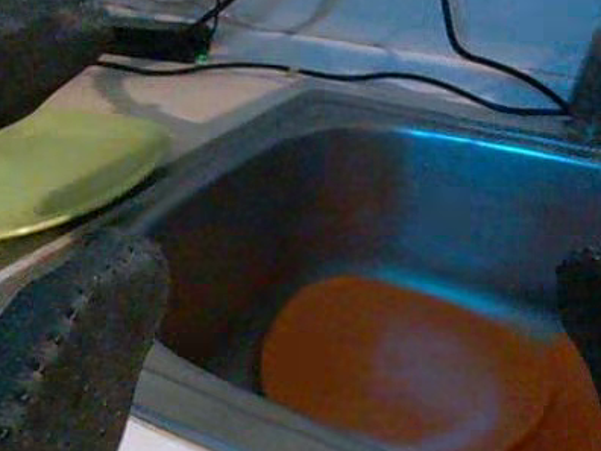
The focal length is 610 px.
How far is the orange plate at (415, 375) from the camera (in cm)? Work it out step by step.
Actual size: about 21.3 cm
Edge pixels: (276, 319), (535, 424)
Size in the image = sqrt((535 - 276)^2 + (424 - 319)^2) = 279 px
Distance from the camera = focal length * actual size / size in the image = 610 * 21.3 / 279 = 46.6 cm
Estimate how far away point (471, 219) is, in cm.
53.0
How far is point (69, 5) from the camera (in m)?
0.16
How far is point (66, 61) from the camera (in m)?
0.16
